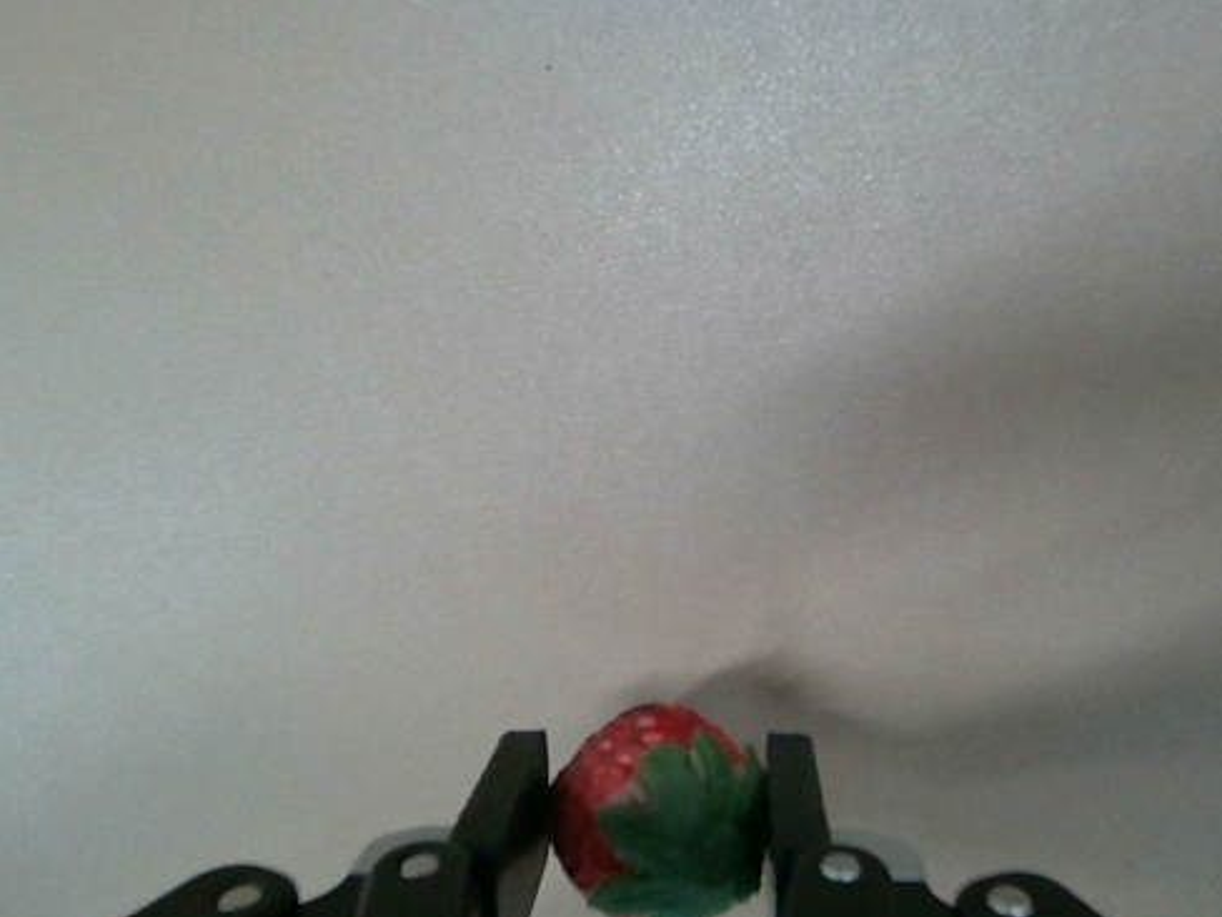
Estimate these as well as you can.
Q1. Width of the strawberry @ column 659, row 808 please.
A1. about 32 millimeters

